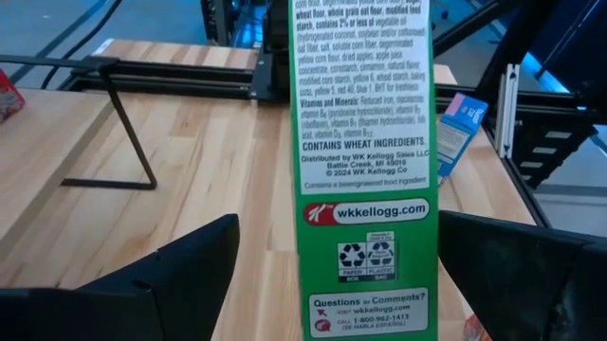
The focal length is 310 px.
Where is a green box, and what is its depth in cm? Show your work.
Location: (361, 43)
Edge pixels: (294, 172), (437, 167)
Apparent span = sqrt((437 - 294)^2 + (172 - 167)^2) = 143 px
Real span: about 4.2 cm
Depth = focal length * real span / apparent span = 310 * 4.2 / 143 = 9.1 cm
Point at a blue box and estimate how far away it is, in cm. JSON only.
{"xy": [465, 113], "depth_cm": 37.6}
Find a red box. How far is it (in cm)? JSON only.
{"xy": [11, 98], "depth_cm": 26.2}
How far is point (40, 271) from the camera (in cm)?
32.9
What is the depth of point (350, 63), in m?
0.087
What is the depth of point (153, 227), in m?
0.377
